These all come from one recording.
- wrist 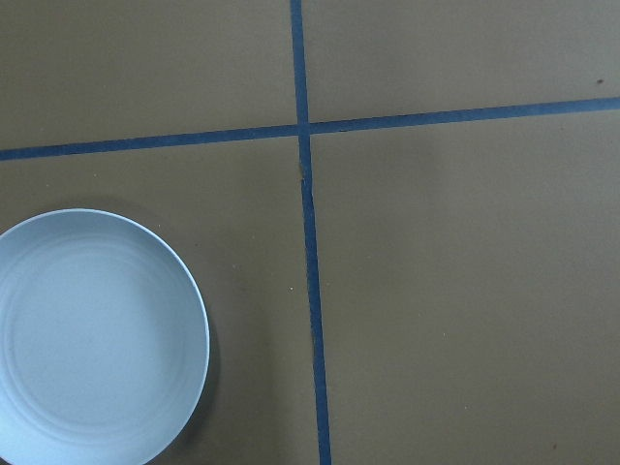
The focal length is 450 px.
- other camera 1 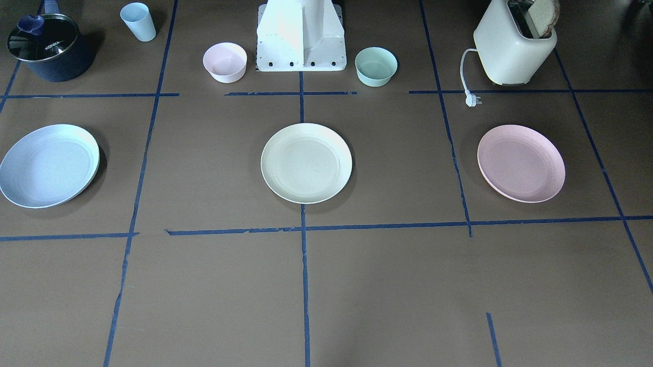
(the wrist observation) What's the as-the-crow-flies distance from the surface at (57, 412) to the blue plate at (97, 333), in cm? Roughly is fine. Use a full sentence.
The distance of the surface at (57, 412) from the blue plate at (97, 333) is about 8 cm.
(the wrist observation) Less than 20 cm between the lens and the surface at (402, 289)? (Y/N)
N
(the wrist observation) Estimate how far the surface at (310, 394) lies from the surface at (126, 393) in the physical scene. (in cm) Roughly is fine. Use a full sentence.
Measured in 3D, the distance from the surface at (126, 393) to the surface at (310, 394) is 16 cm.
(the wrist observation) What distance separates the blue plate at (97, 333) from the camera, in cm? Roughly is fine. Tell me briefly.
The depth at the blue plate at (97, 333) is 40 cm.
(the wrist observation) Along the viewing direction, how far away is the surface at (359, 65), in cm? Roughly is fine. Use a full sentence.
From the lens, the surface at (359, 65) is about 41 cm away.
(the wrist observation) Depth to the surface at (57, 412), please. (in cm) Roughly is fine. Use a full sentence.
The surface at (57, 412) appears at a camera distance of 40 cm.
